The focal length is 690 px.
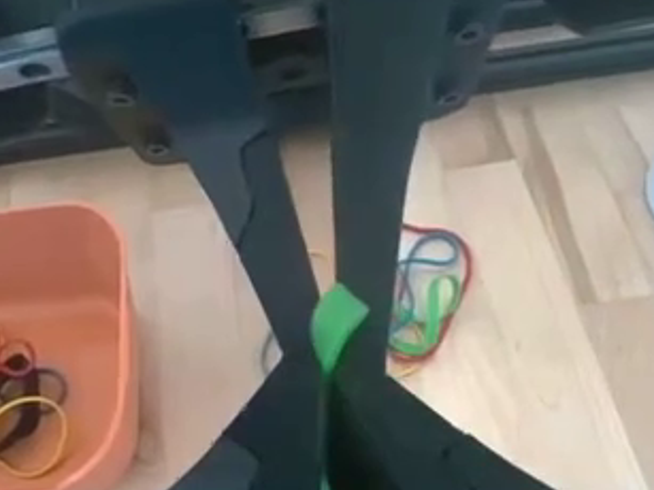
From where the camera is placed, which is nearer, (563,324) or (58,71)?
(58,71)

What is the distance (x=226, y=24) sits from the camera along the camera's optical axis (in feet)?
0.37

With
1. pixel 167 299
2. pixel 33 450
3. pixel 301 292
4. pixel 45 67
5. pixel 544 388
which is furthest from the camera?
pixel 167 299

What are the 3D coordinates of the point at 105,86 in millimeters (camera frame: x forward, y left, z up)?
(122, 40, 29)

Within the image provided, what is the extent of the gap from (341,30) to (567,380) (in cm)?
31.2

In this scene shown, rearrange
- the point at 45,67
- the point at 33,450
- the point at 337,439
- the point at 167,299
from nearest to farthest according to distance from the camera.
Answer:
the point at 337,439 < the point at 45,67 < the point at 33,450 < the point at 167,299

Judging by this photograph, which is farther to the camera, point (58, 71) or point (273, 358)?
point (273, 358)

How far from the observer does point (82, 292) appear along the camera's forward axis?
390 mm

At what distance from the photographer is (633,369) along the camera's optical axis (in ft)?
1.26

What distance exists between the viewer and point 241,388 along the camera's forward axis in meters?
0.37

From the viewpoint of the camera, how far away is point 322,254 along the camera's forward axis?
42.0 centimetres

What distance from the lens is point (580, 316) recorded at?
40.2 centimetres

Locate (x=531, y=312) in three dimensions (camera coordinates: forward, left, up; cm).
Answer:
(40.3, -11.3, -3.8)

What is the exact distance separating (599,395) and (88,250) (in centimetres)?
28.1

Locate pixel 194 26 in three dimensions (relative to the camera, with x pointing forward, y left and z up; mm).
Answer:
(113, 22, 36)

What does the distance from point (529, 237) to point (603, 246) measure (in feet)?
0.14

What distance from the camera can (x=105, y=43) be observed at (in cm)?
11.3

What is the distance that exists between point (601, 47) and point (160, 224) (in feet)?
1.04

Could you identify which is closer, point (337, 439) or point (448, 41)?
point (337, 439)

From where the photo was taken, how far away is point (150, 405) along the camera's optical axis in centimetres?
36.6

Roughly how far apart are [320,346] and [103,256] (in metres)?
0.28

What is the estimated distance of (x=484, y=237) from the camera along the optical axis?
0.43 m

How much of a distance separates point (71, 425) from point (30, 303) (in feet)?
0.26
